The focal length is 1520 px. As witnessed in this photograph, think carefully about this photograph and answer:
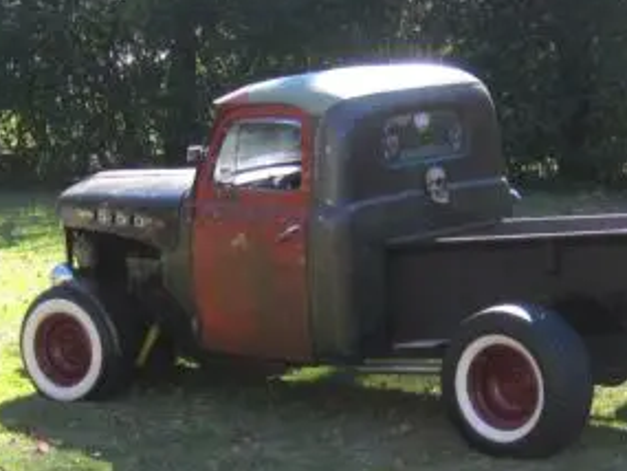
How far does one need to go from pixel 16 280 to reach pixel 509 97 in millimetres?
7555

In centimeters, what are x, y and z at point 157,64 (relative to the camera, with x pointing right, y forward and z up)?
(-199, 1959, 218)

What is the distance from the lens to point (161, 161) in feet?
64.5

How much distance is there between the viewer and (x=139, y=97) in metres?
19.6

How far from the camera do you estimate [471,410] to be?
23.5ft

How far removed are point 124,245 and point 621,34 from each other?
10024mm

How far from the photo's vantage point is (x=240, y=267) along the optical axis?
796 cm

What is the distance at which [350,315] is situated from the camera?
7.61 metres

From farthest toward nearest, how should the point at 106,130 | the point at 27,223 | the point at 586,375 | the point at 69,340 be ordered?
the point at 106,130 → the point at 27,223 → the point at 69,340 → the point at 586,375

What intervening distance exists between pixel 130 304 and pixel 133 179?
79cm

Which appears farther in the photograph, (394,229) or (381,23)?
(381,23)

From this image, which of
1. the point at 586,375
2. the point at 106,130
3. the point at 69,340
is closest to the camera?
the point at 586,375

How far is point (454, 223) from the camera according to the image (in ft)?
26.8

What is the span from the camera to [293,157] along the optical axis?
311 inches

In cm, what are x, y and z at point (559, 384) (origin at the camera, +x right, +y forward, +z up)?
(110, 676, -66)

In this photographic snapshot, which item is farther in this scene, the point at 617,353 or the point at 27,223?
the point at 27,223

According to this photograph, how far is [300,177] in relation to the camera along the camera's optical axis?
776cm

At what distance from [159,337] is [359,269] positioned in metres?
1.57

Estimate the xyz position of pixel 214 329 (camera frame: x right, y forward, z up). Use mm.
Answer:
(-528, 8143, -500)

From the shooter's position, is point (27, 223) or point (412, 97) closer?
point (412, 97)

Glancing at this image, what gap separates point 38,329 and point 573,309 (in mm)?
3178

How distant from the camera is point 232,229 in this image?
7.96 metres

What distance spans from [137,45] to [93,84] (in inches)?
33.2
